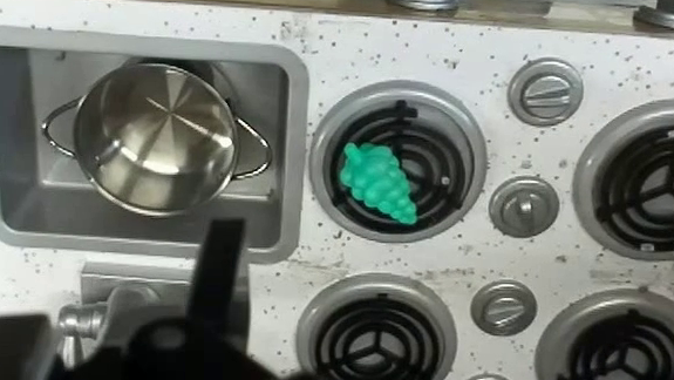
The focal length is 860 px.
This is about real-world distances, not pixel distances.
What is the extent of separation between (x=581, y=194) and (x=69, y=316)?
16.82 inches

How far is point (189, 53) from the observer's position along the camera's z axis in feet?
2.023

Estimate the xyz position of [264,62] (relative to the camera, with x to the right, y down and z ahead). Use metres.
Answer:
(-0.053, -0.093, 0.623)

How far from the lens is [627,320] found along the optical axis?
68.8 cm

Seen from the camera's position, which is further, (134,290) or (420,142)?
(134,290)

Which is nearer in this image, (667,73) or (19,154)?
(667,73)

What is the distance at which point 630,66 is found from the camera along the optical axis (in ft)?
2.001

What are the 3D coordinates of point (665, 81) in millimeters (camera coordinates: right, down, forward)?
(235, -78, 613)

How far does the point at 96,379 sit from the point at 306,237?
57.6 centimetres

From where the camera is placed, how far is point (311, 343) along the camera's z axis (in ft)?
2.362

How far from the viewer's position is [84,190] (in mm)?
752

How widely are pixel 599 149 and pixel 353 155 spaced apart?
181 mm

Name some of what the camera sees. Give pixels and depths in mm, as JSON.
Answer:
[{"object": "sink", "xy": [9, 128], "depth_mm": 674}, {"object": "silver pot", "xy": [156, 137], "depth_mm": 697}, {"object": "stove", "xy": [517, 257], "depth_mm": 678}, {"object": "burner", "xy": [447, 163], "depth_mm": 632}]

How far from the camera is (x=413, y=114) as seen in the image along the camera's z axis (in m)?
0.625

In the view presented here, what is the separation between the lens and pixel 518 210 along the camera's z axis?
657 mm

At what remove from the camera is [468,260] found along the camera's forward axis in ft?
2.235

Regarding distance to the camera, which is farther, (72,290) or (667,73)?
(72,290)

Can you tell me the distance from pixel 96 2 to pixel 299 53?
147mm
